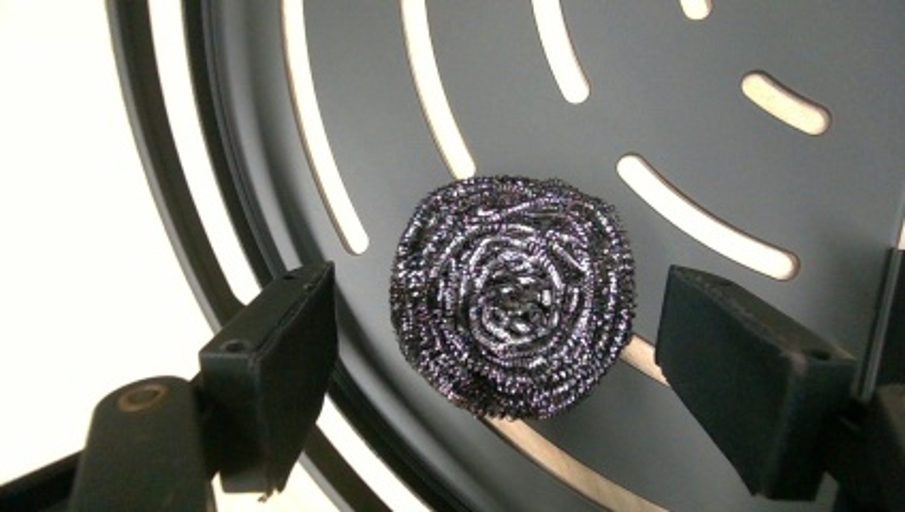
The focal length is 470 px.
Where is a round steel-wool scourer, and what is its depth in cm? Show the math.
Location: (513, 291)
Opposite edges: (389, 297), (634, 297)
Size in the image = 634 - 389 = 245 px
Real size ~ 5.7 cm
Distance = focal length * real size / size in the image = 470 * 5.7 / 245 = 10.9 cm
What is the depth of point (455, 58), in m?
0.14
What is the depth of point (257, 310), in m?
0.08
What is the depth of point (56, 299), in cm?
16.6
